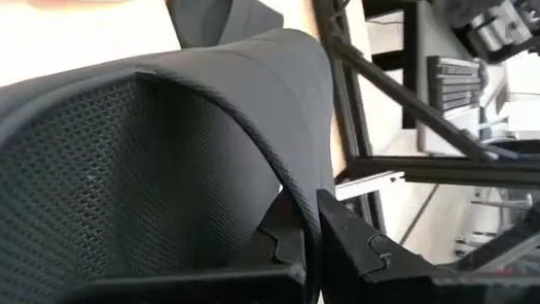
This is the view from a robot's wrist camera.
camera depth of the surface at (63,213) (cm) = 9
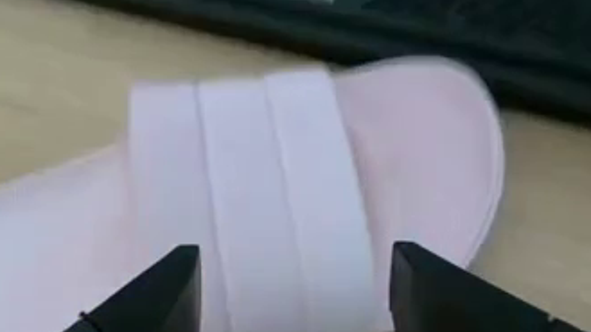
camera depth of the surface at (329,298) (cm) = 18
